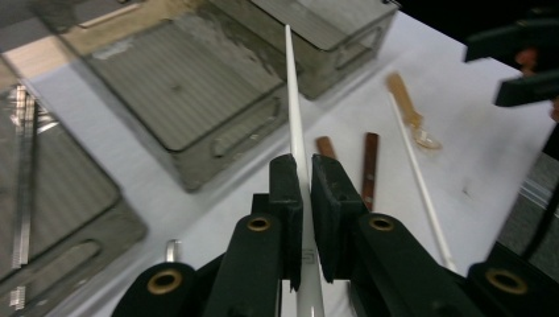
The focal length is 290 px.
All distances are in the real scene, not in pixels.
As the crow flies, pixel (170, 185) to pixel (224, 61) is 187 mm.
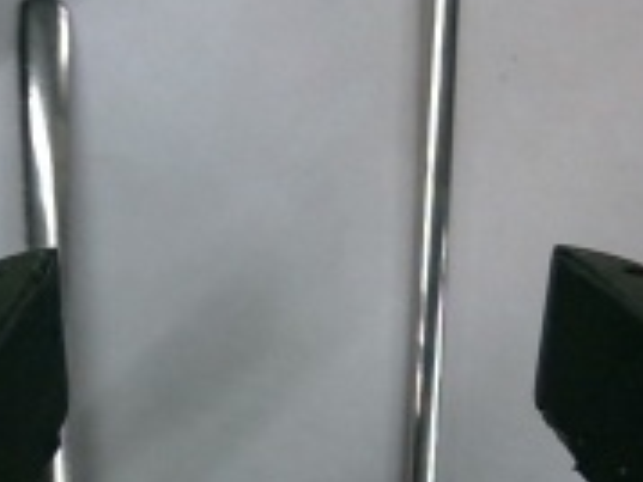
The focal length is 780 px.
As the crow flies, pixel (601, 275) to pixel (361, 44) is 89 mm.
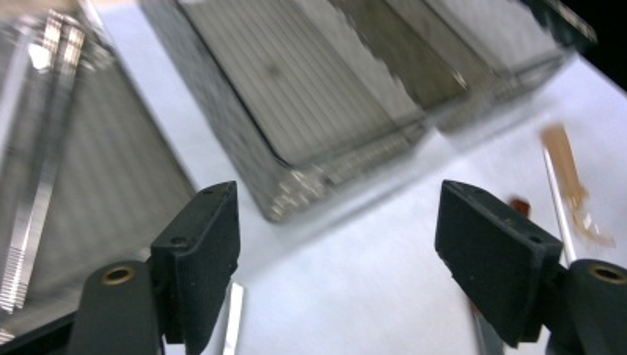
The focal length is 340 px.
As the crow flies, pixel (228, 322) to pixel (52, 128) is 181 mm.
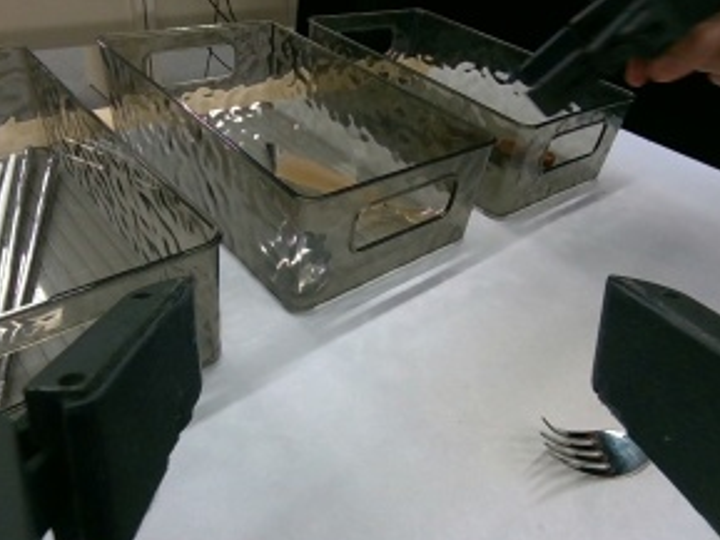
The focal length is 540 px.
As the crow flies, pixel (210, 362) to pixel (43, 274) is 115 mm.
